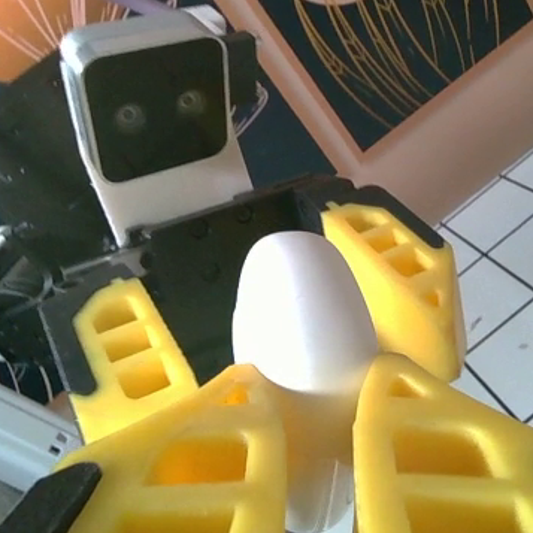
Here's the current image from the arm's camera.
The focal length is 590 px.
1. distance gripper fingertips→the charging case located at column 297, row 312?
1.5 centimetres
